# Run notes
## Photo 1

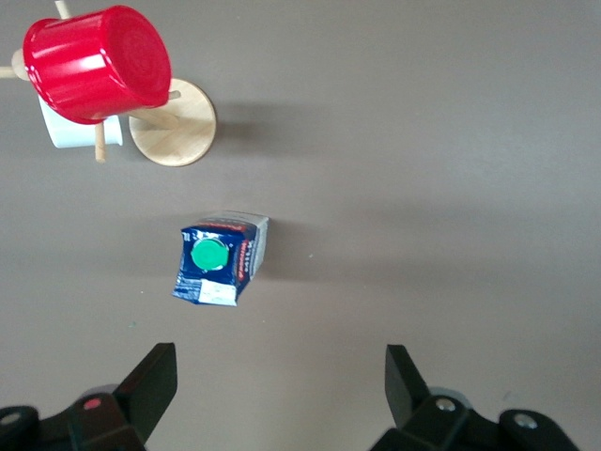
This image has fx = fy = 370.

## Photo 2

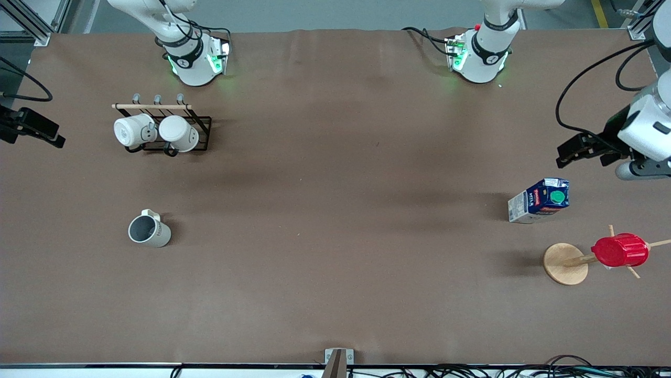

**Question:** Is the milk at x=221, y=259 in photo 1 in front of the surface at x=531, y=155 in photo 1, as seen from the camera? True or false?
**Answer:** True.

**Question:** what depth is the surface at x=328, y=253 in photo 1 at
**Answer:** 56.5 cm.

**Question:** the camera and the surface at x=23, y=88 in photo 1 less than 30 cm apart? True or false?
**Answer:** False.

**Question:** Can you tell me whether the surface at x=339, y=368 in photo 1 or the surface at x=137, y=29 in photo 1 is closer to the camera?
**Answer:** The surface at x=137, y=29 in photo 1.

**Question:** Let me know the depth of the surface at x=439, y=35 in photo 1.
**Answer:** 51.7 cm.

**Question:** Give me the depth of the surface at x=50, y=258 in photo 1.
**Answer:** 56.7 cm.

